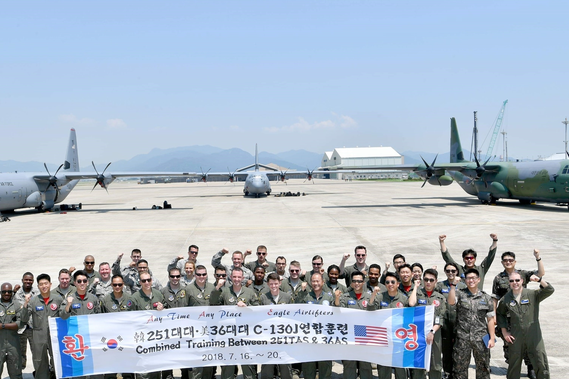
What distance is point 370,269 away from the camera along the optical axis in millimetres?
8099

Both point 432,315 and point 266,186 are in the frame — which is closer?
point 432,315

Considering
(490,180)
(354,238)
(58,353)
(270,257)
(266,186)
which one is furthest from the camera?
(266,186)

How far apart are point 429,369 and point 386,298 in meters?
1.15

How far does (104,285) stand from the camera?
830 cm

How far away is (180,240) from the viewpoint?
21.2 m

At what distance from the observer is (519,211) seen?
3209cm

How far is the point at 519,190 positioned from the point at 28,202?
35.9 metres

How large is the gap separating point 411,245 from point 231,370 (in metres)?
13.8

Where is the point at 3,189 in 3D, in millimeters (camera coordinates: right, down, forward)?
(-19321, 20, 31794)

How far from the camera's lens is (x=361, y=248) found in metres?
9.18

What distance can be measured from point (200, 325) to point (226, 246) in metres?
12.8

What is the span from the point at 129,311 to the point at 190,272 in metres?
1.96

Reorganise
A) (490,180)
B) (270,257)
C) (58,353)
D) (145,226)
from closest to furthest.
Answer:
1. (58,353)
2. (270,257)
3. (145,226)
4. (490,180)

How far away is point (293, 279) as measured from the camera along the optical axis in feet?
27.1

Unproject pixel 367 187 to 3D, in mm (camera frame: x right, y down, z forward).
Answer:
(13787, -363, 79140)

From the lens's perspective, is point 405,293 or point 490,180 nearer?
point 405,293

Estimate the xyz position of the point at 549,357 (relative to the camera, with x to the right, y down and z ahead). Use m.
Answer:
(4.54, 2.88, 8.22)

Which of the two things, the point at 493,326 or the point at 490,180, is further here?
the point at 490,180

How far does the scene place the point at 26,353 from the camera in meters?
8.39

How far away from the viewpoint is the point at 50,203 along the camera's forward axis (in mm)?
37418

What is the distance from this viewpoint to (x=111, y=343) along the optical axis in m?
6.83

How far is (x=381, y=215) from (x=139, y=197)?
4070 centimetres
